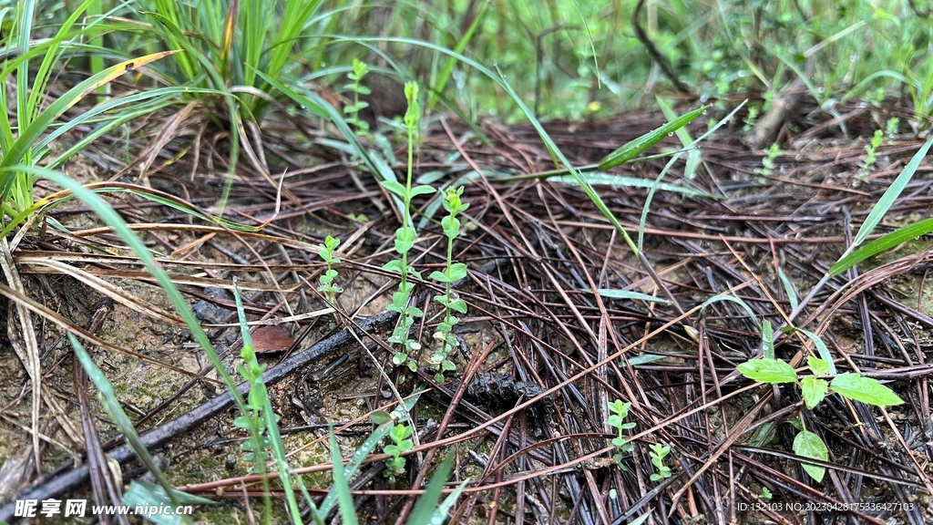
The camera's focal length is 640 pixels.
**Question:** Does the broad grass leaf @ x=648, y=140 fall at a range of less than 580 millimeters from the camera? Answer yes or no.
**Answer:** Yes

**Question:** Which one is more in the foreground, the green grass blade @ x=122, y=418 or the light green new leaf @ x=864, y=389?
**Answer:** green grass blade

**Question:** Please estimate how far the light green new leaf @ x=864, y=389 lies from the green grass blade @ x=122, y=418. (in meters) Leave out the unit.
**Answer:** 0.265

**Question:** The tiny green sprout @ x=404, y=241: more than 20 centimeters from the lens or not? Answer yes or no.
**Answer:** Yes

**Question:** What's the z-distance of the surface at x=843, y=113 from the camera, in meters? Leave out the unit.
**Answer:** 0.441

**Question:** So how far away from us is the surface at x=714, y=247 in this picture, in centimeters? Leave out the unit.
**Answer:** 34.8

